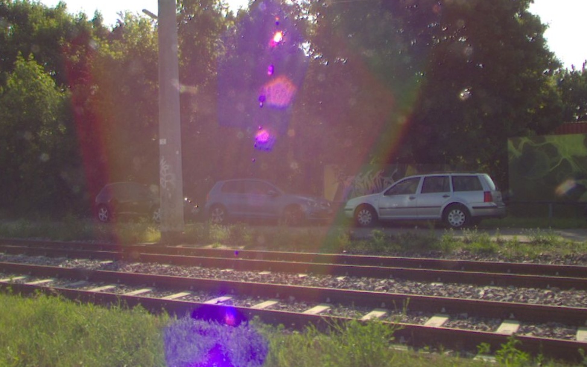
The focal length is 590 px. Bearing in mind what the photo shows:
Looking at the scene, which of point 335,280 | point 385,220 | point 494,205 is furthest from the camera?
point 385,220

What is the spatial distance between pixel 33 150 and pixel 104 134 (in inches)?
131

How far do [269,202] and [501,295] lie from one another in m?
11.7

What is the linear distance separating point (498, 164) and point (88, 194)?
2908cm

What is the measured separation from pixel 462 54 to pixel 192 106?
1424cm

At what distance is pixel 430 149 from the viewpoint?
1310 inches

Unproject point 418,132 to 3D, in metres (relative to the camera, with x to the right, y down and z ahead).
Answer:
(6.41, -2.55, 31.48)

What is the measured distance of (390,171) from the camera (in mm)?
29496

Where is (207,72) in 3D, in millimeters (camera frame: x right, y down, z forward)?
(-3354, -4108, 22601)

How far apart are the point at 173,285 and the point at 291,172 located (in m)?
18.1

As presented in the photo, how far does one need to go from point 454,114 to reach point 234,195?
1586cm

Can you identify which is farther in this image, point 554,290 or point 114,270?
point 114,270

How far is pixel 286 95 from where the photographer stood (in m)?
23.3

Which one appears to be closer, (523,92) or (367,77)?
(367,77)

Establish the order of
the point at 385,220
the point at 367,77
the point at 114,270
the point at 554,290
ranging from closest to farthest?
the point at 554,290 → the point at 114,270 → the point at 385,220 → the point at 367,77

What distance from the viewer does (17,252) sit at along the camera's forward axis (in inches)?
472

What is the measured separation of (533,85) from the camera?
117 feet

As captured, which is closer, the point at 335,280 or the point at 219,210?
the point at 335,280

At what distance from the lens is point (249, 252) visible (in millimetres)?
11067

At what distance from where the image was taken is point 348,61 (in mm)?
31153

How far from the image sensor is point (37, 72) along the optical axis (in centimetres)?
2717

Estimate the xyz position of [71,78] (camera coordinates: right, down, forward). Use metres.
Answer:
(-13.26, -6.01, 34.29)

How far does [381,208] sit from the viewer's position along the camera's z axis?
55.2ft
